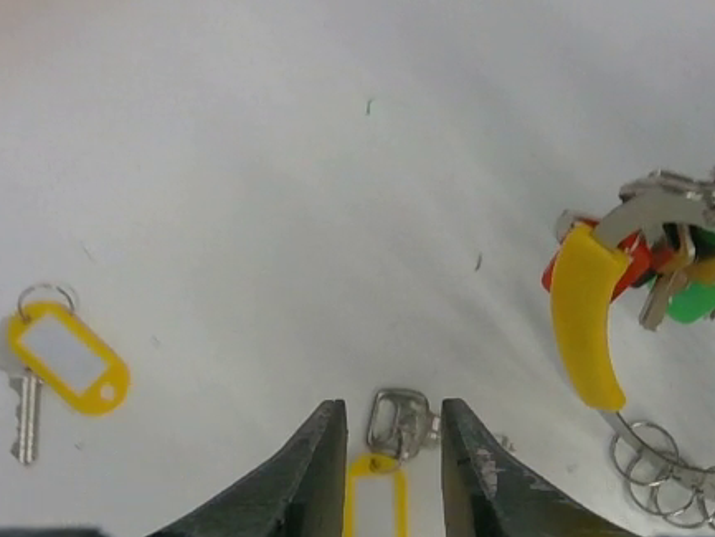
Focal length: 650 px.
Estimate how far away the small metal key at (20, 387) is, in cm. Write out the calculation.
Real size ≈ 5.1 cm
Opposite edges: (6, 319), (35, 460)
Apparent size = √((35 - 6)² + (460 - 319)²) = 144 px
Depth = focal length × real size / apparent size = 650 × 5.1 / 144 = 23.0 cm
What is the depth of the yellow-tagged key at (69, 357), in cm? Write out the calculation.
Real size ≈ 4.9 cm
Opposite edges: (19, 311), (120, 404)
Apparent size = √((120 - 19)² + (404 - 311)²) = 137 px
Depth = focal length × real size / apparent size = 650 × 4.9 / 137 = 23.2 cm
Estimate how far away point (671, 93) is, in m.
0.27
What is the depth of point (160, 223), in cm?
23.9
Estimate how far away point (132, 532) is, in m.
0.21
